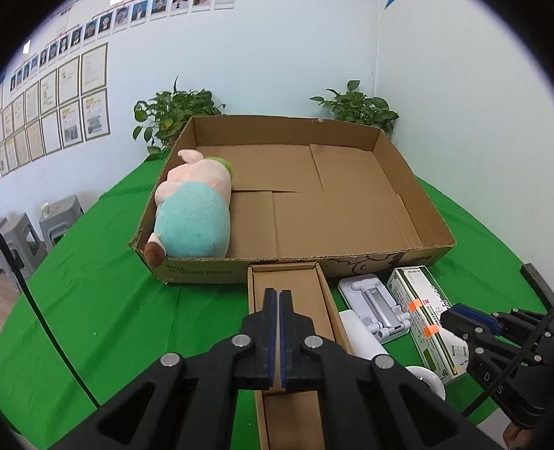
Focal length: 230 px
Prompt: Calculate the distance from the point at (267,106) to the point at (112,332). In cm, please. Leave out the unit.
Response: 131.4

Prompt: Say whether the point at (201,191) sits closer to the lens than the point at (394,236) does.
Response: yes

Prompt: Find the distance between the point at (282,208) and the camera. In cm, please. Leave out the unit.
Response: 36.2

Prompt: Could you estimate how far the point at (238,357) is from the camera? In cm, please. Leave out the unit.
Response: 6.8

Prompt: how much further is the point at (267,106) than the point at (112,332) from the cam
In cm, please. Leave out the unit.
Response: 101.4

